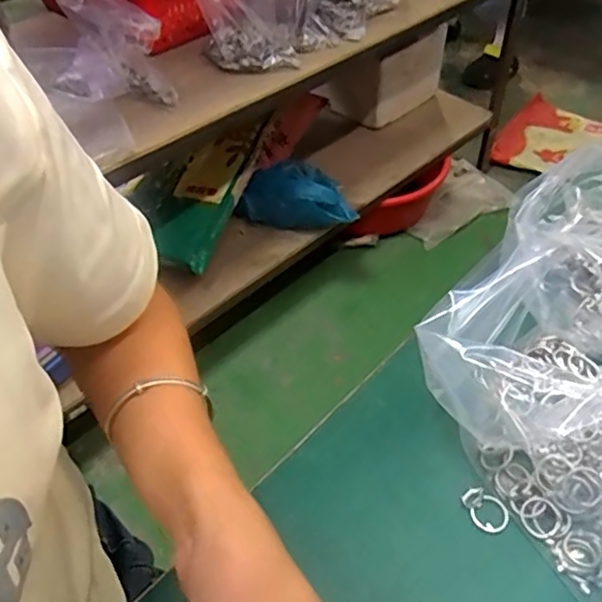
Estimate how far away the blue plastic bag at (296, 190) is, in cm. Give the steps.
Endpoints: (236, 205), (359, 216)
Actual span ≈ 27.6 cm
Span in the image = sqrt((359 - 236)^2 + (216 - 205)^2) = 123 px
Focal length ≈ 590 px
Depth = focal length * actual span / span in the image = 590 * 27.6 / 123 = 132.4 cm
